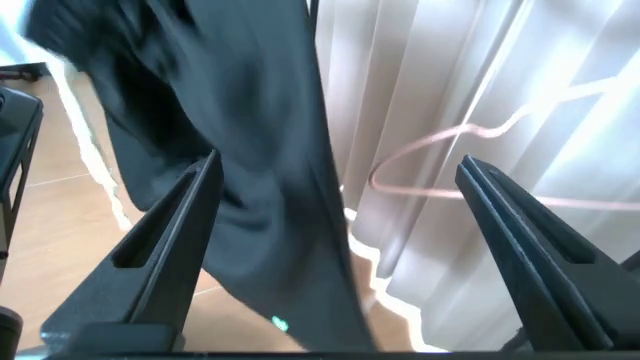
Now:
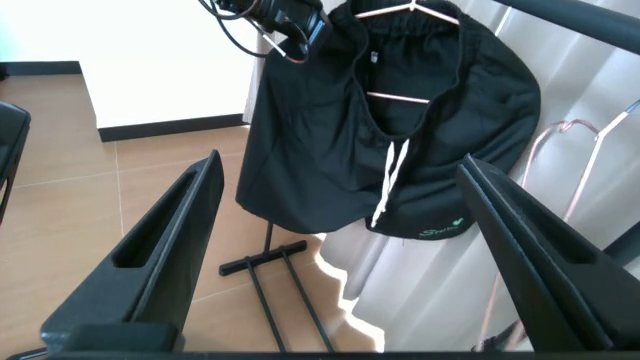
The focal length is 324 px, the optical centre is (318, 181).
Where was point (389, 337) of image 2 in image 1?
[426, 315]
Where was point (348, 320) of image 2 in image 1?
[380, 300]
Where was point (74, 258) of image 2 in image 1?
[112, 246]
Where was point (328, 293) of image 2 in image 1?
[361, 272]
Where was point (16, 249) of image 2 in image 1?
[60, 239]
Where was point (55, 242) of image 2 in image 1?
[94, 232]
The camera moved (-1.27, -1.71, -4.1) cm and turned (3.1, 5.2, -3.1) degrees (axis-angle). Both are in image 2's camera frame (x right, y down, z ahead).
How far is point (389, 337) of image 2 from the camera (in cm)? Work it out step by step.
In image 1: (426, 315)
Lens distortion: small
Without the rotation = (426, 315) rotated by (-3.1, -5.2, 3.1) degrees = (389, 337)
Parallax in x = 389 - 389 = 0 px, too small to triangulate
Depth ~ 119.5 cm
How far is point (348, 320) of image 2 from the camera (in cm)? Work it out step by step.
In image 1: (380, 300)
Lens distortion: small
Without the rotation = (380, 300) rotated by (-3.1, -5.2, 3.1) degrees = (344, 321)
Parallax in x = 344 - 348 = -4 px, too small to triangulate
Depth ~ 124.4 cm
